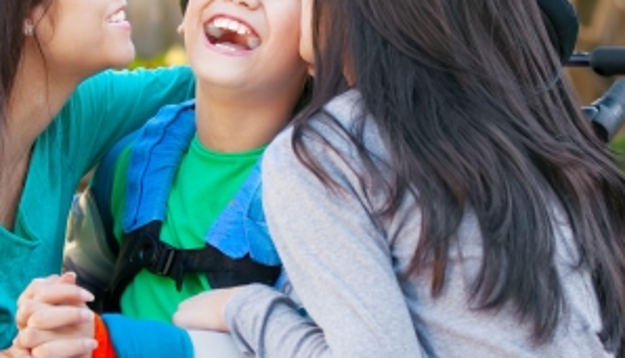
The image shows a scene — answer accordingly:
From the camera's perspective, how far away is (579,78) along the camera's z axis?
319 inches

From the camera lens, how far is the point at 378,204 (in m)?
2.16

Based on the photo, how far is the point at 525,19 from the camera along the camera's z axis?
233 cm

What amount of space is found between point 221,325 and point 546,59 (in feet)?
1.85

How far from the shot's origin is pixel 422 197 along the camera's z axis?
2.13m

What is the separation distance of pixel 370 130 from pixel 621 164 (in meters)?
0.49

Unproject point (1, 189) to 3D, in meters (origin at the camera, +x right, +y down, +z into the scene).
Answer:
(-0.46, 0.02, 2.59)

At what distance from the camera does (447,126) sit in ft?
7.22

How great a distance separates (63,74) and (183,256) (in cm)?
34

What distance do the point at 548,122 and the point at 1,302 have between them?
2.68 feet

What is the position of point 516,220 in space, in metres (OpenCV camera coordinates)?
(0.25, 0.05, 2.15)

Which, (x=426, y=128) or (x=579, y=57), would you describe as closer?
(x=426, y=128)

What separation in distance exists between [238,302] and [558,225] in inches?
16.8

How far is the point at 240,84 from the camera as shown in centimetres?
262

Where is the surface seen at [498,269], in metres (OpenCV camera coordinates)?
(0.22, 0.11, 2.11)

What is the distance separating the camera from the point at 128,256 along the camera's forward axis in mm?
2619

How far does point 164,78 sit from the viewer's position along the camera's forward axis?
117 inches

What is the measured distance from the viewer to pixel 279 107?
2707mm

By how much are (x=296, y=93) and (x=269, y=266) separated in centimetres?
35

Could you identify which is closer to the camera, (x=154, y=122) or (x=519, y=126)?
(x=519, y=126)

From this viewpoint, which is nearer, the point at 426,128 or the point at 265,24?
the point at 426,128
